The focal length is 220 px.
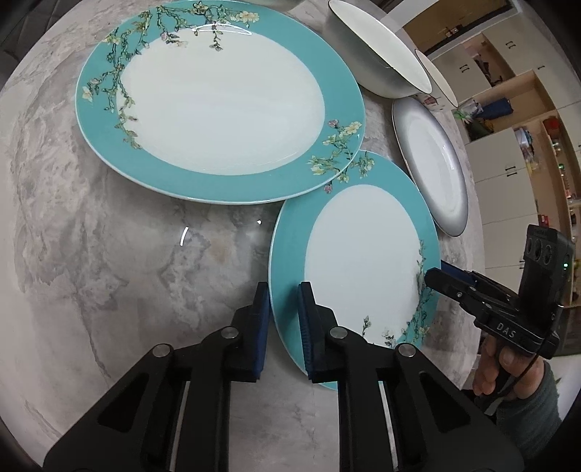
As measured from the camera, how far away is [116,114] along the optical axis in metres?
0.099

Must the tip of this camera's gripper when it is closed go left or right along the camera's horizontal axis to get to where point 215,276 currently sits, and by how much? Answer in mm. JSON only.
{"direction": "left", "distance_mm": 40}

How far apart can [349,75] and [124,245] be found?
217mm

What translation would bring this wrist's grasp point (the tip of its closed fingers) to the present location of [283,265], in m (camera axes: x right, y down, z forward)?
(0.000, -0.016, 0.000)

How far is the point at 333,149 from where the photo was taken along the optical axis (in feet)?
0.512

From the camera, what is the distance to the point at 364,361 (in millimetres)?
61

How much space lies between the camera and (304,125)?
0.547ft

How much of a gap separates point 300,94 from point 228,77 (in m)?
0.065

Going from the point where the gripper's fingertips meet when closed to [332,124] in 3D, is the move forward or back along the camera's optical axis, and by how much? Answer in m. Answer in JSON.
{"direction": "forward", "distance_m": 0.037}

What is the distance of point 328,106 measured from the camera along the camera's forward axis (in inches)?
6.84

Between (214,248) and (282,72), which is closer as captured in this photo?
(214,248)

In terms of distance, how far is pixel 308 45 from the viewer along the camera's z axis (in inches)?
6.41

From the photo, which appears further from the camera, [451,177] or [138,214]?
[451,177]

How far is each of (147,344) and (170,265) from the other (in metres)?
0.050

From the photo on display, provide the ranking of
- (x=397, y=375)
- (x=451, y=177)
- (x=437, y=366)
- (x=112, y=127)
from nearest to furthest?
(x=397, y=375) < (x=112, y=127) < (x=437, y=366) < (x=451, y=177)

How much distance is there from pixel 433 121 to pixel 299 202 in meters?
0.349

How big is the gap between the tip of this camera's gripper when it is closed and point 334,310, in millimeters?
47

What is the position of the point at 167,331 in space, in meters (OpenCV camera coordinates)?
(-0.066, 0.056, 0.106)

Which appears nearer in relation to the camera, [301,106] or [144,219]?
[144,219]

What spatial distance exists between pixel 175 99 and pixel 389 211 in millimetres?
201

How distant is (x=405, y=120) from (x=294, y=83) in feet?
0.586

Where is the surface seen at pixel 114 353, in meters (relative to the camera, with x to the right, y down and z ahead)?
(-0.099, 0.070, 0.088)

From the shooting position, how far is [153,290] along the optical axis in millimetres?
107

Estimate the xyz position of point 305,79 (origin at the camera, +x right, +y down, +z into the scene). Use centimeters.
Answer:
(2.0, -14.4, 17.5)

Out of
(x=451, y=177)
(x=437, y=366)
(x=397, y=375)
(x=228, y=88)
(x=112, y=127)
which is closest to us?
(x=397, y=375)

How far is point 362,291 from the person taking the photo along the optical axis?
0.545 ft

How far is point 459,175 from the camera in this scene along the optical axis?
32.1cm
